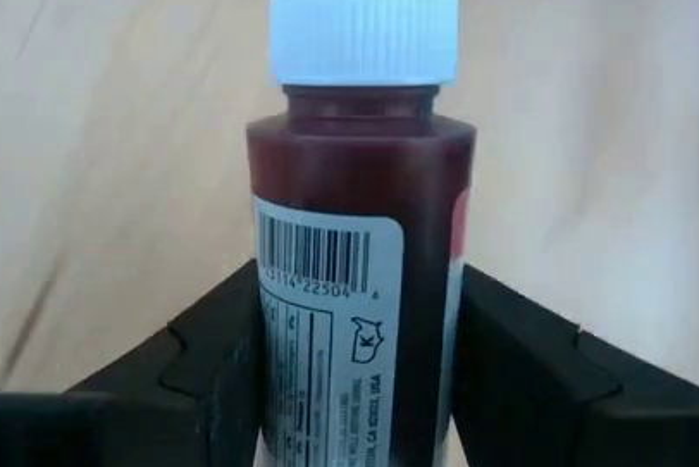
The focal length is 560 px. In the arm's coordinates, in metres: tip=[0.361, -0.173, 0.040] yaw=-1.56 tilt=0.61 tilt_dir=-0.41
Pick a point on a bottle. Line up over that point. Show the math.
Bottle: at (358, 159)
Spot straight below the gripper: (334, 280)
Offset right in the image ≈ -0.011 m, after correcting for the viewing angle (in raw pixels, the point is right of the landing spot)
Offset up in the image ≈ 0.014 m
Image right, in the arm's axes = (cos(yaw), sin(yaw)) = (cos(-1.56), sin(-1.56)) = (0.011, -1.000)
Image up, in the arm's axes = (-sin(yaw), cos(yaw)) = (1.000, 0.011)
Move = offset right * image right + offset up * image up = -0.011 * (0.011, -1.000) + 0.014 * (1.000, 0.011) = (0.014, 0.011) m
Target = tip + move = (0.361, -0.173) + (0.014, 0.011) = (0.375, -0.162) m
Length of the move = sqrt(0.014^2 + 0.011^2) = 0.018 m
Lined up before the move (within 0.02 m)? 0.018 < 0.02, so yes
